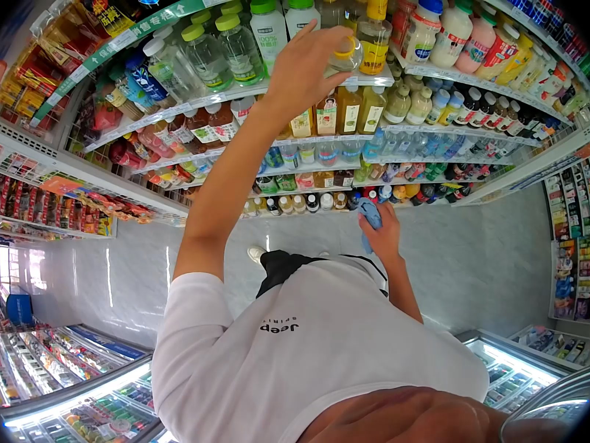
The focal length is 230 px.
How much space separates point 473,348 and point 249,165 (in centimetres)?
177.2

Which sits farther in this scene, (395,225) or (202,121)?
(202,121)

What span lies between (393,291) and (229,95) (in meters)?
0.565

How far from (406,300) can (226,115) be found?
624mm

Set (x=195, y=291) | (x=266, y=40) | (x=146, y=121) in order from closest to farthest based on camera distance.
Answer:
1. (x=195, y=291)
2. (x=266, y=40)
3. (x=146, y=121)

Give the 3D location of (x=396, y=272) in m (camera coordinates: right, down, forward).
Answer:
(0.227, 0.114, 0.461)

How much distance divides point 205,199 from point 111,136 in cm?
45.3

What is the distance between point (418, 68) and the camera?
325 millimetres

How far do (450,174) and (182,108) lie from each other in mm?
1242

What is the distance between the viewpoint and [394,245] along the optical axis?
0.473 meters

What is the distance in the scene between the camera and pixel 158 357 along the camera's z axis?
0.179 meters

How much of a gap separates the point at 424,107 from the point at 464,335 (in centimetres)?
190.2

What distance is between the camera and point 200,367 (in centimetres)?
17.4

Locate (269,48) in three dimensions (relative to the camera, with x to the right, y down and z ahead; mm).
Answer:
(-42, -302, 309)

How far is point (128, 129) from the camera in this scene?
1.434 ft

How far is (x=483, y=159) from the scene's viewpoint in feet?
2.472

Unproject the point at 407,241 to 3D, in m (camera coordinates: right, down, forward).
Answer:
(0.864, 0.150, 1.586)

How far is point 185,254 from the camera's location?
0.985ft

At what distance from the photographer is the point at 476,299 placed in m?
1.305

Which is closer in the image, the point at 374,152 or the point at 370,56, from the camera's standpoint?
the point at 370,56

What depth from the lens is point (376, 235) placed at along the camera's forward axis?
0.475 metres

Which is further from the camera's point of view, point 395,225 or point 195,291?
point 395,225

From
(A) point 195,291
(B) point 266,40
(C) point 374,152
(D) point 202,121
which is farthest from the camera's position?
(C) point 374,152
